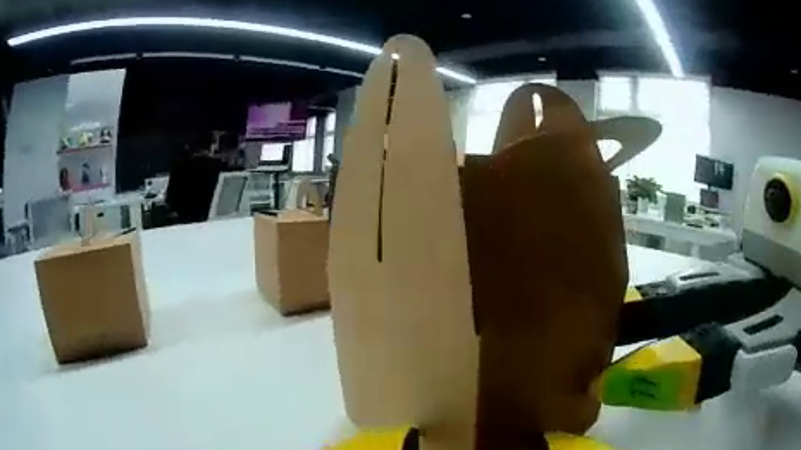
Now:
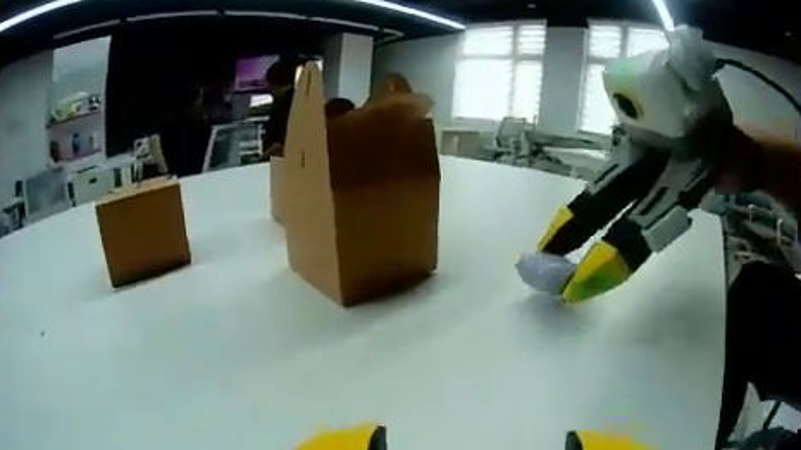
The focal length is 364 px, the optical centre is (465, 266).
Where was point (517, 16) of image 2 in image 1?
[528, 70]
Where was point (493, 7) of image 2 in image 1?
[504, 61]
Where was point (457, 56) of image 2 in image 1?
[469, 111]
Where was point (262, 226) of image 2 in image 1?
[245, 301]
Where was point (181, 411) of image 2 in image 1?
out of view
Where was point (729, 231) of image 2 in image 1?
hidden
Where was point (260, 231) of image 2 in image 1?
[241, 307]
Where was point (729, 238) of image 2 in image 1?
hidden
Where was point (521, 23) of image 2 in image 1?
[532, 77]
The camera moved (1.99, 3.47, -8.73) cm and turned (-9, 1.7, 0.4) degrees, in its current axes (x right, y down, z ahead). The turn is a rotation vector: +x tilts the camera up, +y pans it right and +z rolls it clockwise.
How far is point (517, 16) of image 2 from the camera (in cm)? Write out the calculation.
Match in image 1: (528, 70)
Lens distortion: too large to triangulate
Estimated depth ≈ 434.9 cm
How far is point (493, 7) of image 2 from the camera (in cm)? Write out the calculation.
Match in image 1: (504, 61)
Lens distortion: too large to triangulate
Estimated depth ≈ 430.0 cm
